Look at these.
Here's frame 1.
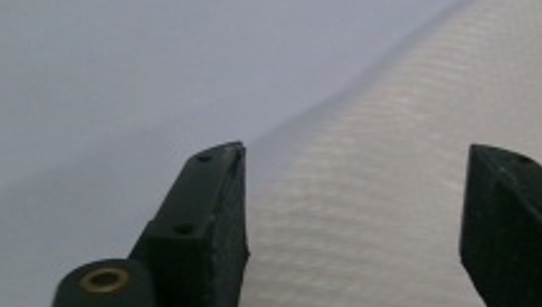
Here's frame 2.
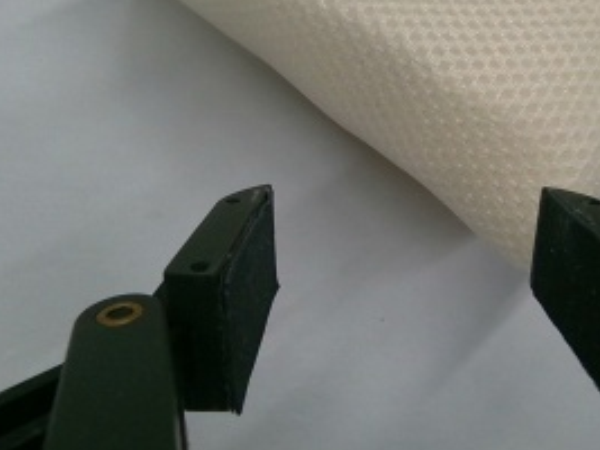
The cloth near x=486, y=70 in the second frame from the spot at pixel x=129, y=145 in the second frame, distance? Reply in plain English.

As the crow flies, the cloth near x=486, y=70 in the second frame to the spot at pixel x=129, y=145 in the second frame is 12.6 cm.

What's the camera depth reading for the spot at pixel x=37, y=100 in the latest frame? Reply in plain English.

The spot at pixel x=37, y=100 in the latest frame appears at a camera distance of 18.5 cm.

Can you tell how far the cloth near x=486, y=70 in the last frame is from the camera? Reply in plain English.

The distance between the lens and the cloth near x=486, y=70 in the last frame is 14.7 cm.

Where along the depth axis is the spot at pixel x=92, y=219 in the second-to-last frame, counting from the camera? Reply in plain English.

The range from the camera to the spot at pixel x=92, y=219 in the second-to-last frame is 14.1 cm.

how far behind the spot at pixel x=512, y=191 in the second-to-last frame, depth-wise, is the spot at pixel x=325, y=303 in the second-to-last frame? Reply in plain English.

The spot at pixel x=325, y=303 in the second-to-last frame sits deeper in the scene than the spot at pixel x=512, y=191 in the second-to-last frame, by 6.0 cm.

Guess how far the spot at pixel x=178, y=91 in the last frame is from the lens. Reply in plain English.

In camera coordinates, the spot at pixel x=178, y=91 in the last frame has a depth of 19.3 cm.

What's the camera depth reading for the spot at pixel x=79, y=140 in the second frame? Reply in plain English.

Relative to the camera, the spot at pixel x=79, y=140 in the second frame sits at a depth of 18.1 cm.

